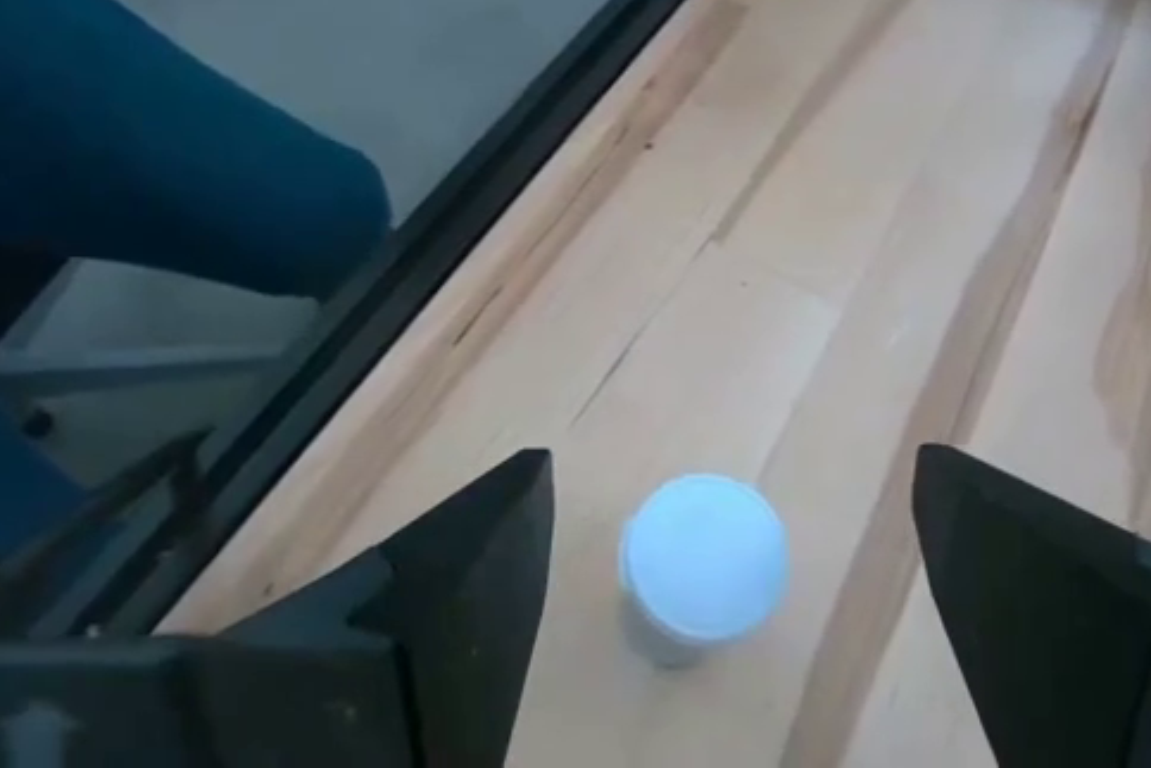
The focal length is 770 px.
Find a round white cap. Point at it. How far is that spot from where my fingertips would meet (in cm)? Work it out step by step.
Where the fingertips would meet: pixel (716, 475), depth ≈ 10.9 cm
Round white cap: pixel (702, 559), depth ≈ 11.9 cm
Forward = object depth - fingertip depth = 11.9 - 10.9 = 1.0 cm
Right of the fingertips ≈ -0.1 cm
Down from the fingertips ≈ 1.5 cm
Total distance = √(forward² + right² + down²) = √(1.0² + (-0.1)² + 1.5²) = 1.8 cm
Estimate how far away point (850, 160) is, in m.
0.243
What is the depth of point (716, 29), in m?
0.266
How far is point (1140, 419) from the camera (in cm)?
20.6
